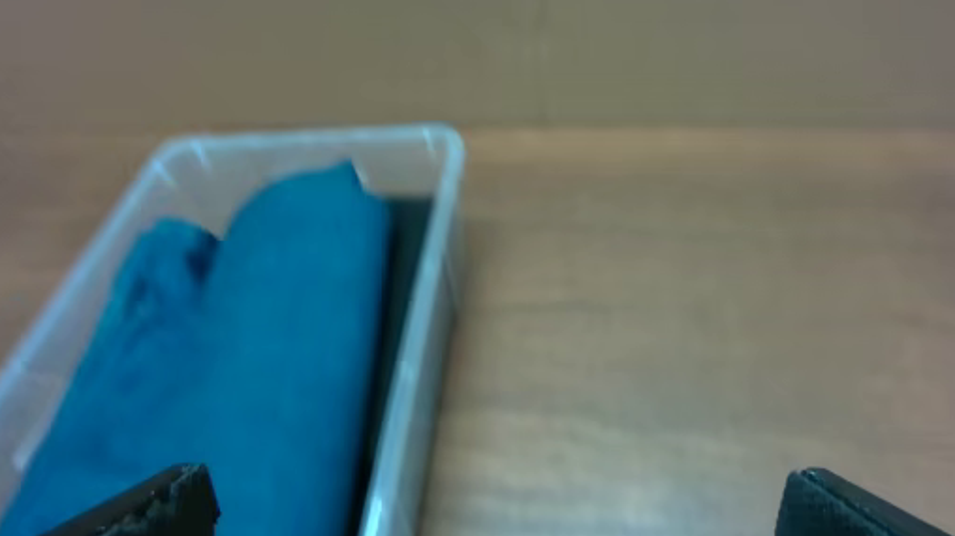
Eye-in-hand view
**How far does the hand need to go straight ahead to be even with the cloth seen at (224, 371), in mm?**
~237 mm

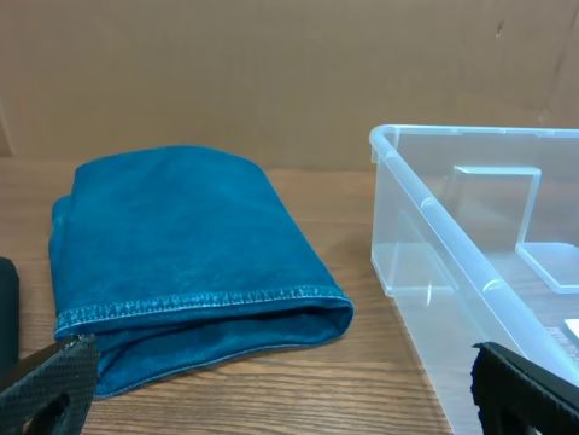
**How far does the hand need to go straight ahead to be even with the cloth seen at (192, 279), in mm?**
~165 mm

